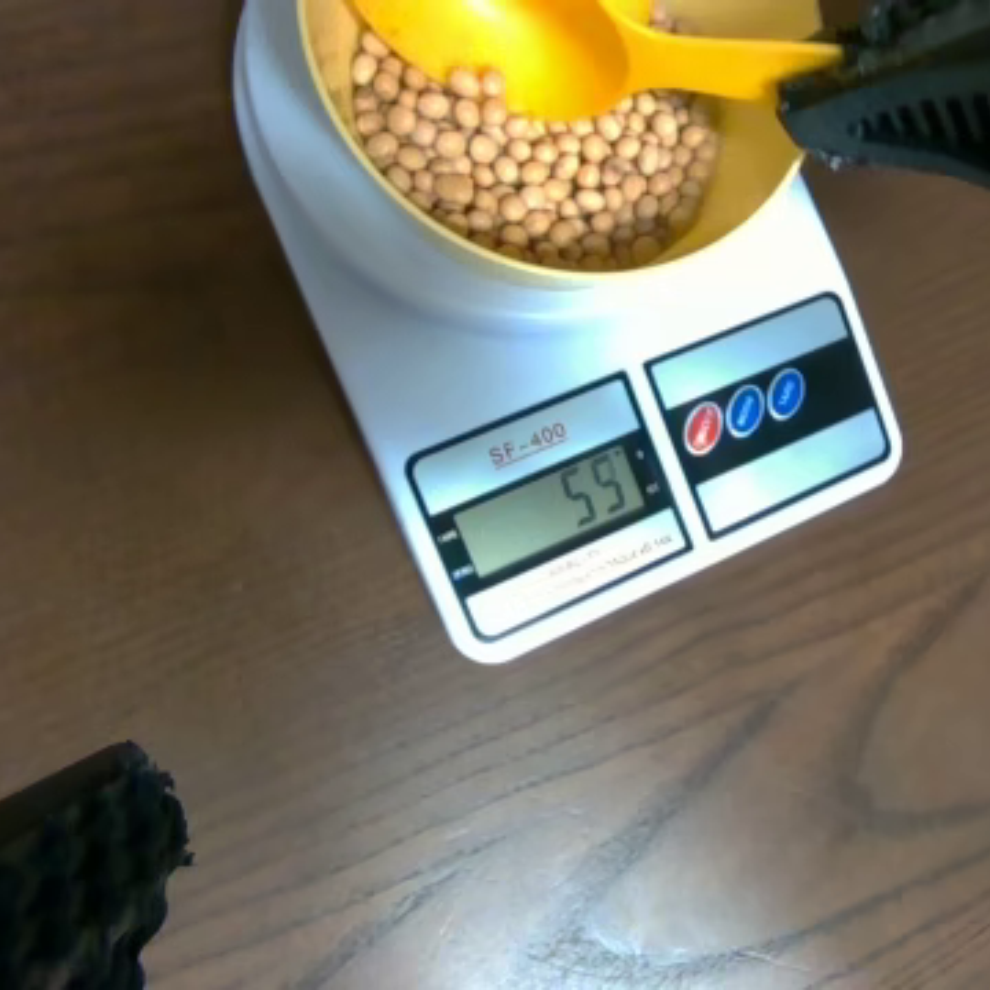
How far in front of the end effector tip, along its axis, is the white scale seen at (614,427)? Use m.
0.17 meters

I want to touch the bowl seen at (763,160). How should I move, in my own frame? Use m.
0.04 meters to the right, 0.05 meters up, 0.16 meters forward

What is the separation between the fingertips and the display? Use m.
0.16 meters

Is the white scale on the gripper's line, within 0.045 meters?
yes

